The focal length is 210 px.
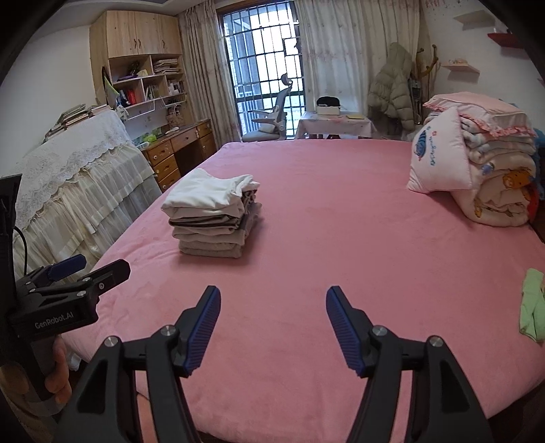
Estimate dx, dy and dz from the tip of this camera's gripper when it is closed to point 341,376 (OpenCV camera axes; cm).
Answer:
(13.1, 23.8, 19.2)

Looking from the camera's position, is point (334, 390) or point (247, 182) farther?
point (247, 182)

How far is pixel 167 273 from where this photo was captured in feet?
1.935

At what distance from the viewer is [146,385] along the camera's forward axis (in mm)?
307

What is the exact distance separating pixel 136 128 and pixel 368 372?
257.4 cm

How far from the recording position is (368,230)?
0.642 metres

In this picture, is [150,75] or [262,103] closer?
[150,75]

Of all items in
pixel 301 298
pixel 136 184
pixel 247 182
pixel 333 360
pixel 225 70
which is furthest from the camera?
pixel 225 70

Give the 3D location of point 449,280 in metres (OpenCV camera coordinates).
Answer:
(0.511, 0.133, 0.434)

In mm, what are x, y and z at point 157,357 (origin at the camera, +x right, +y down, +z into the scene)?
(-49, 52, 67)

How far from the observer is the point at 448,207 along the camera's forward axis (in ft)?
2.222

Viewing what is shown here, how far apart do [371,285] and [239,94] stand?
2.748 metres

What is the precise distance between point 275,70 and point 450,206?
2.389 metres

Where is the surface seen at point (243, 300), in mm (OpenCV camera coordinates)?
(-77, 164, 501)

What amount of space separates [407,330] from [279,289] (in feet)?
1.101

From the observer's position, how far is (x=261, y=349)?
0.394m

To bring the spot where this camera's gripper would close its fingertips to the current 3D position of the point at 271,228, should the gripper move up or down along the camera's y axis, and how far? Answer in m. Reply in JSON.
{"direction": "up", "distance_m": 0.059}

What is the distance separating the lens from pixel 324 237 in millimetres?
644

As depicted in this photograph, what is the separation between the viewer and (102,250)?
0.991 meters

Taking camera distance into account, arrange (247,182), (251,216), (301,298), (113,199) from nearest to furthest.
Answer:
(301,298) → (247,182) → (251,216) → (113,199)

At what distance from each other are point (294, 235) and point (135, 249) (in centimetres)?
61.6

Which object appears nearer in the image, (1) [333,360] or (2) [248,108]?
(1) [333,360]

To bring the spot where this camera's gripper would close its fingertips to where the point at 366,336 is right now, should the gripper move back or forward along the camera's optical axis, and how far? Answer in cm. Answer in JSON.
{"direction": "back", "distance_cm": 4.5}

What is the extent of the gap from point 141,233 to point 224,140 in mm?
2077

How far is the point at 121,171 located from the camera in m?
1.139

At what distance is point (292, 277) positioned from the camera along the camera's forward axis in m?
0.538

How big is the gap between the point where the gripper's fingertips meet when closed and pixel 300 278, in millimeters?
417
